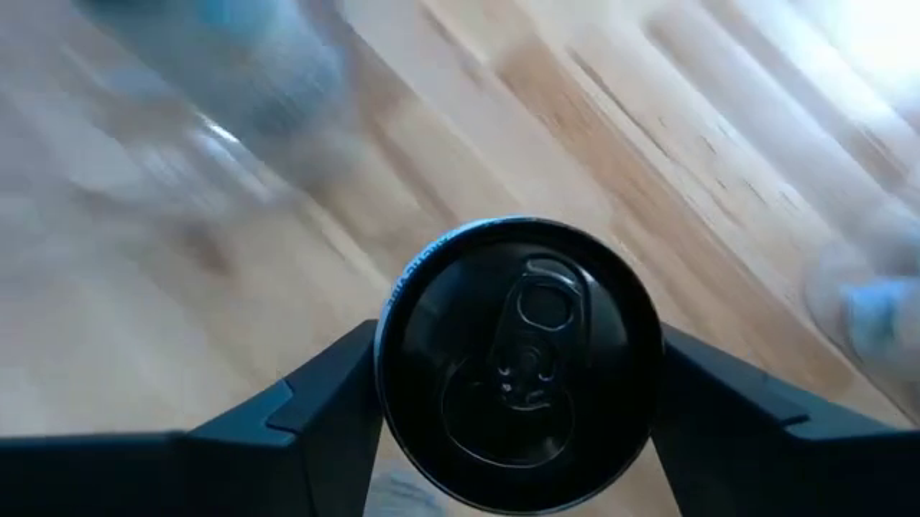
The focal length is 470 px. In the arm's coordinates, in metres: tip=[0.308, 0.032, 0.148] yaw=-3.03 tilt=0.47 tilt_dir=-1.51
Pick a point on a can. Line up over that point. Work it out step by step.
Can: pixel (518, 364)
Going straight down, the gripper lands at: (514, 338)
Gap right in the image ≈ -0.002 m
Gap up in the image ≈ -0.004 m
Image right, in the arm's axes = (cos(yaw), sin(yaw)) = (cos(-3.03), sin(-3.03)) = (-0.994, -0.111)
Image up, in the arm's axes = (-sin(yaw), cos(yaw)) = (0.111, -0.994)
Move = gap right × image right + gap up × image up = -0.002 × (-0.994, -0.111) + (-0.004) × (0.111, -0.994) = (0.002, 0.004) m
Goal = tip + move = (0.308, 0.032) + (0.002, 0.004) = (0.310, 0.036) m
Distance to move = √(0.002² + 0.004²) = 0.004 m
Lined up already (within 0.02 m)? 0.004 < 0.02, so yes
